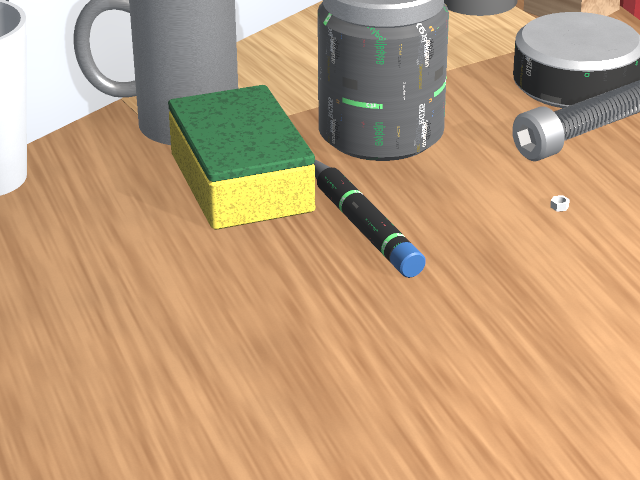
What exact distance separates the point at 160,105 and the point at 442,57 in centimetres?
17.7

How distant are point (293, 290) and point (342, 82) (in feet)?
0.512

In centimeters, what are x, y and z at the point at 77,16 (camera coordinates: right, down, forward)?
(-15.2, -14.0, 98.3)

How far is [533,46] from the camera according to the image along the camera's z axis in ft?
3.356

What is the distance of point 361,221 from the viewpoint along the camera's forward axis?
2.906ft

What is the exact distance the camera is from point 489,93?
104.3 cm

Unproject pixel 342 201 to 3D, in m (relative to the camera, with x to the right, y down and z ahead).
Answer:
(0.013, -0.022, 0.904)

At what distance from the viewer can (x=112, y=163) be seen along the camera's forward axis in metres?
0.967

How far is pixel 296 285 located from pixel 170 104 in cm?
16.5

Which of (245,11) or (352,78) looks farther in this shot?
(245,11)

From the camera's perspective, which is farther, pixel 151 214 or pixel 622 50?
pixel 622 50

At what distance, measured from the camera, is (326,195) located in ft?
3.029

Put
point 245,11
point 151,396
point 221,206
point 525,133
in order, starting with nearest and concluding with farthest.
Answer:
point 151,396, point 221,206, point 525,133, point 245,11

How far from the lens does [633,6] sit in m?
2.947

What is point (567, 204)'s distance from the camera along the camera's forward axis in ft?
3.003

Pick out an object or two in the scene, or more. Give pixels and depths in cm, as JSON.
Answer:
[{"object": "mug", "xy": [166, 54], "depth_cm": 95.1}, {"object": "nut", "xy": [559, 203], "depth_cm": 91.3}]

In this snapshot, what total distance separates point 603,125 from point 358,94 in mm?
162

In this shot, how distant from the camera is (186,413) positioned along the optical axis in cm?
76.0
